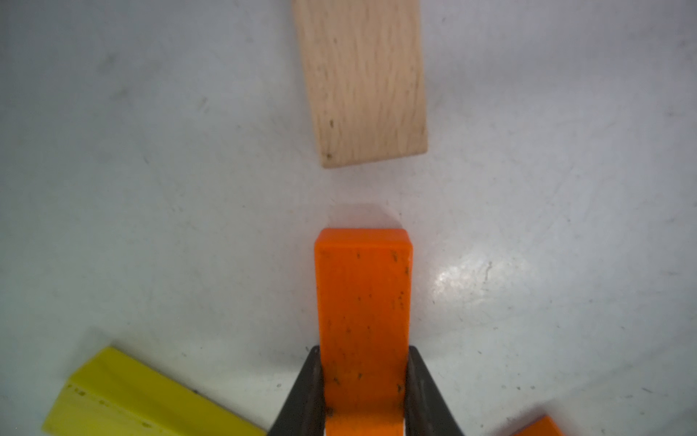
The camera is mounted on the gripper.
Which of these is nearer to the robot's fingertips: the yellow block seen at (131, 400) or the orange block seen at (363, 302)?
The orange block.
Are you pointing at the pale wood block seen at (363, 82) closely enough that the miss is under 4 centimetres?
Nope.
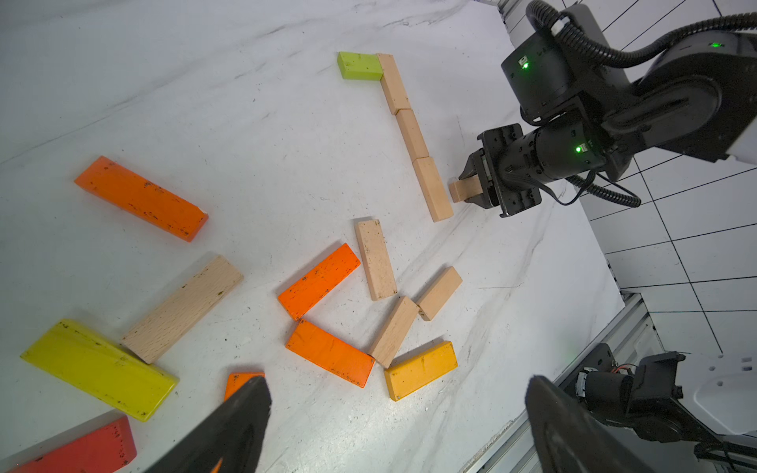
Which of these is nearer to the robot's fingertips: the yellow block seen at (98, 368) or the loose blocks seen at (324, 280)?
The loose blocks.
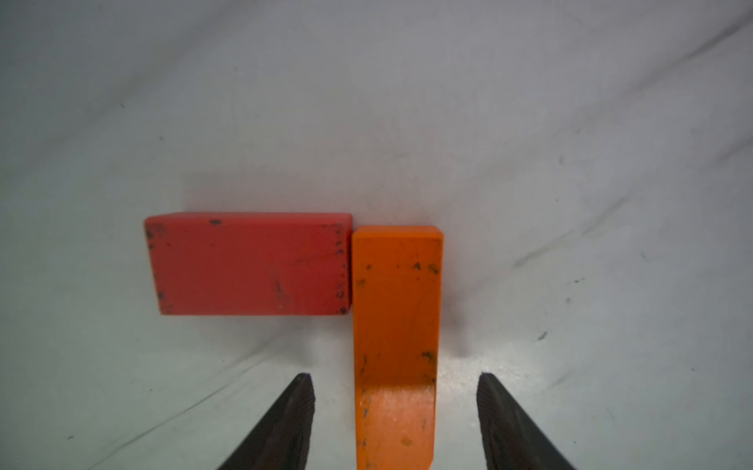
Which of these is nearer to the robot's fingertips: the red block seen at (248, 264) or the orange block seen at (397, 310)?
The orange block.
